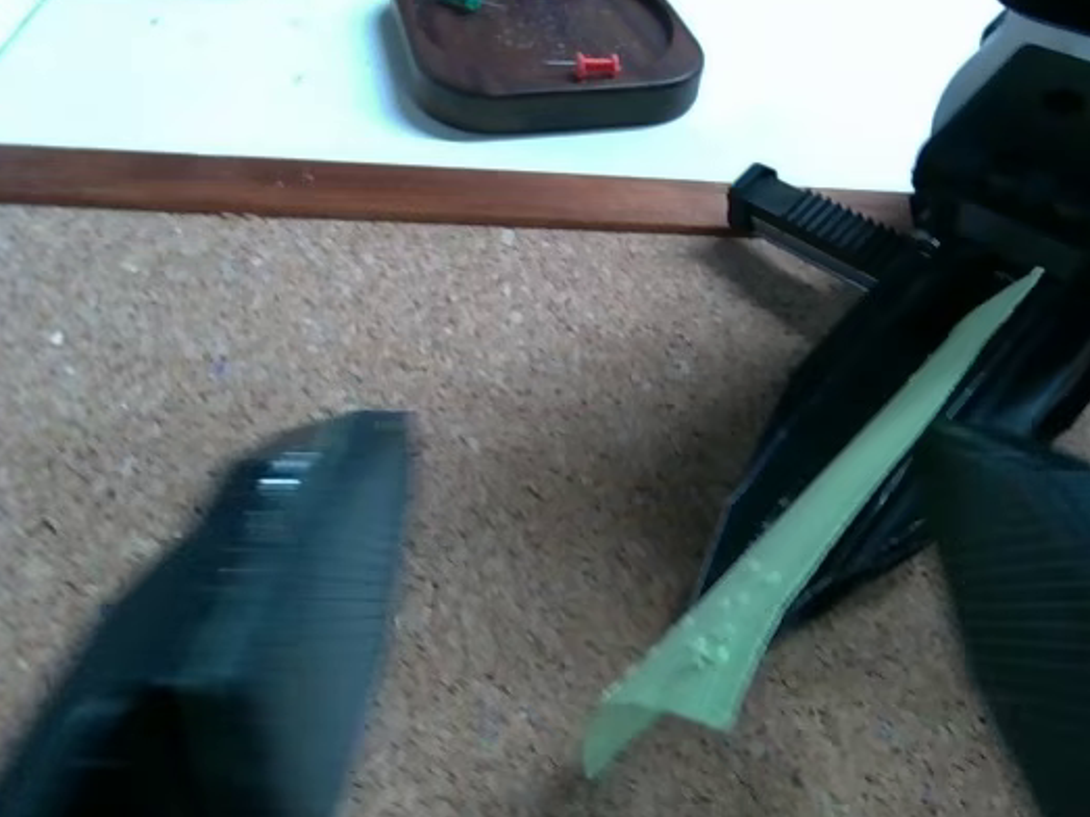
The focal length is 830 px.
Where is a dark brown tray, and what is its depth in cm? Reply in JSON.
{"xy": [444, 80], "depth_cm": 22.5}
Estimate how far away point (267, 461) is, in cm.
7.7
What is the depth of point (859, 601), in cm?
13.5
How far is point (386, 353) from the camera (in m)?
0.160
